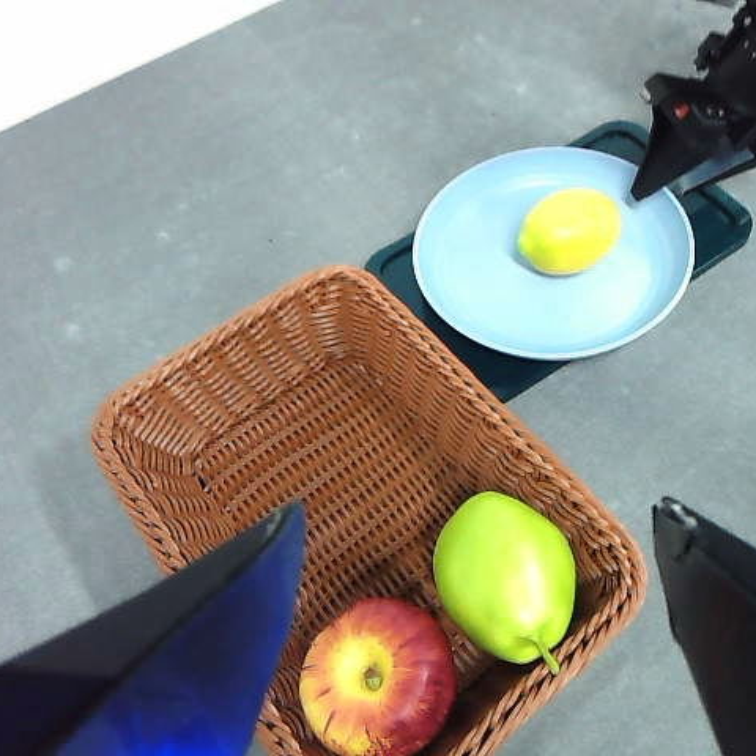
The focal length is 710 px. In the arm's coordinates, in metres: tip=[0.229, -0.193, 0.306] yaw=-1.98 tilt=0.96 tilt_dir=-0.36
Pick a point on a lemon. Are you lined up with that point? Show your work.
Lemon: pixel (572, 227)
Where the gripper would land if lowered vertically: (521, 732)
Gap right in the image ≈ 0.048 m
Gap up in the image ≈ 0.312 m
Image right, in the arm's axes = (cos(yaw), sin(yaw)) = (cos(-1.98), sin(-1.98)) = (-0.398, -0.917)
Image up, in the arm's axes = (-sin(yaw), cos(yaw)) = (0.917, -0.398)
Move = gap right · image right + gap up · image up = 0.048 · (-0.398, -0.917) + 0.312 · (0.917, -0.398) = (0.267, -0.168) m
New position = tip + move = (0.229, -0.193) + (0.267, -0.168) = (0.496, -0.361) m
Distance to move = √(0.267² + (-0.168)²) = 0.315 m
Lined up (within 0.02 m)? 0.315 ≥ 0.02, so no
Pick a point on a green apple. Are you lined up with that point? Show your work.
Green apple: pixel (503, 558)
Where the gripper would land if lowered vertically: (521, 732)
Gap right in the image ≈ -0.005 m
Gap up in the image ≈ 0.072 m
Image right, in the arm's axes = (cos(yaw), sin(yaw)) = (cos(-1.98), sin(-1.98)) = (-0.398, -0.917)
Image up, in the arm's axes = (-sin(yaw), cos(yaw)) = (0.917, -0.398)
Move = gap right · image right + gap up · image up = -0.005 · (-0.398, -0.917) + 0.072 · (0.917, -0.398) = (0.068, -0.024) m
New position = tip + move = (0.229, -0.193) + (0.068, -0.024) = (0.297, -0.217) m
Distance to move = √(0.068² + (-0.024)²) = 0.072 m
Lined up (within 0.02 m)? 0.072 ≥ 0.02, so no
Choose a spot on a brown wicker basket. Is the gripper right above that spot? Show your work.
Brown wicker basket: pixel (323, 397)
Where the gripper would land if lowered vertically: (521, 732)
Gap right in the image ≈ -0.126 m
Gap up in the image ≈ 0.213 m
Image right, in the arm's axes = (cos(yaw), sin(yaw)) = (cos(-1.98), sin(-1.98)) = (-0.398, -0.917)
Image up, in the arm's axes = (-sin(yaw), cos(yaw)) = (0.917, -0.398)
Move = gap right · image right + gap up · image up = -0.126 · (-0.398, -0.917) + 0.213 · (0.917, -0.398) = (0.245, 0.031) m
New position = tip + move = (0.229, -0.193) + (0.245, 0.031) = (0.474, -0.162) m
Distance to move = √(0.245² + 0.031²) = 0.247 m
Lined up (within 0.02 m)? 0.247 ≥ 0.02, so no
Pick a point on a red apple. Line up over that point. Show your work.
Red apple: pixel (377, 685)
Where the gripper would land if lowered vertically: (521, 732)
Gap right in the image ≈ -0.063 m
Gap up in the image ≈ 0.017 m
Image right, in the arm's axes = (cos(yaw), sin(yaw)) = (cos(-1.98), sin(-1.98)) = (-0.398, -0.917)
Image up, in the arm's axes = (-sin(yaw), cos(yaw)) = (0.917, -0.398)
Move = gap right · image right + gap up · image up = -0.063 · (-0.398, -0.917) + 0.017 · (0.917, -0.398) = (0.041, 0.051) m
New position = tip + move = (0.229, -0.193) + (0.041, 0.051) = (0.270, -0.142) m
Distance to move = √(0.041² + 0.051²) = 0.065 m
Lined up before the move (within 0.02 m)? 0.065 ≥ 0.02, so no
